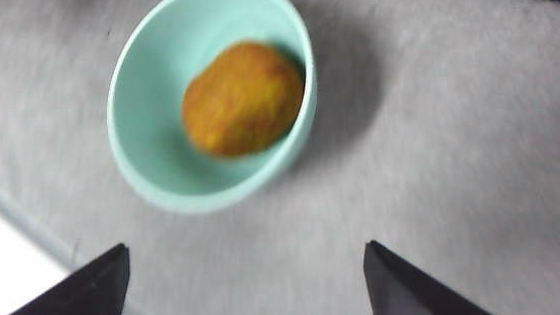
the brown fruit at pixel 242,103–the bowl at pixel 211,13 distance	67 millimeters
the brown fruit width across	68 millimeters
